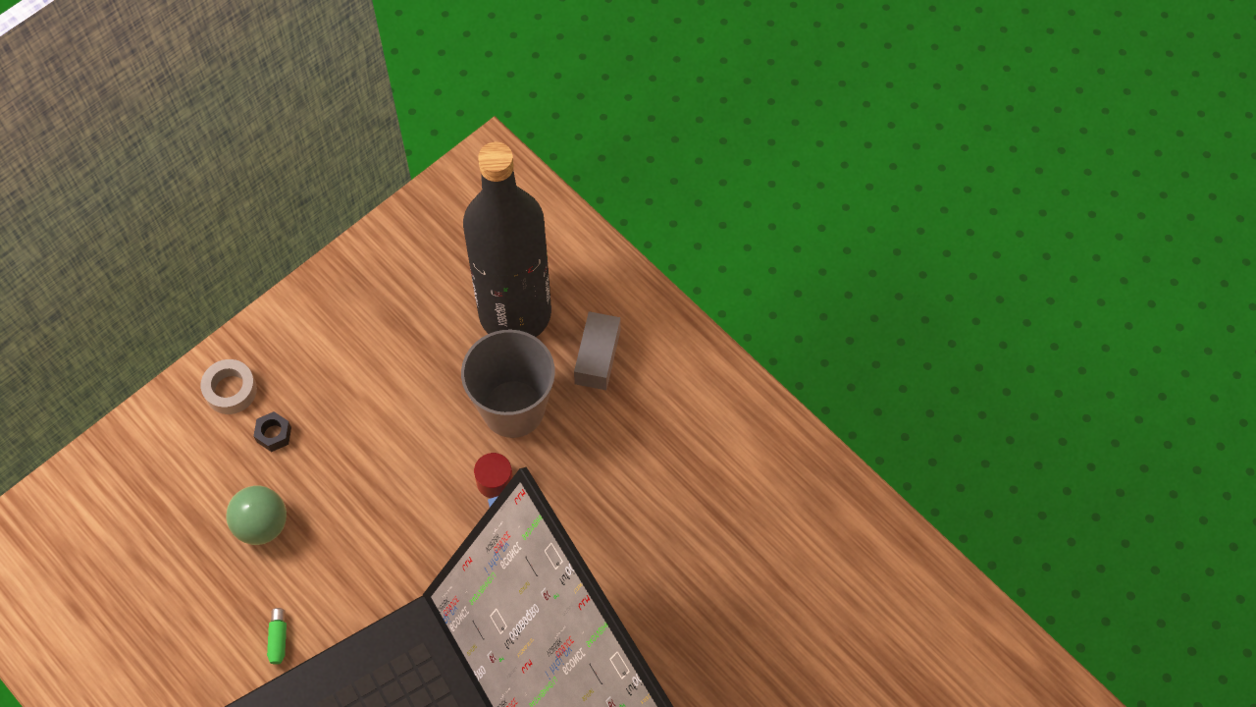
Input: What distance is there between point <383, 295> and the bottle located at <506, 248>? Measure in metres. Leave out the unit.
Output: 0.25
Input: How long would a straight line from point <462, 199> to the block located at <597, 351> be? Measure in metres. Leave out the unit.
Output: 0.24
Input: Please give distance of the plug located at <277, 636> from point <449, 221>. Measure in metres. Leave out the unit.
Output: 0.48
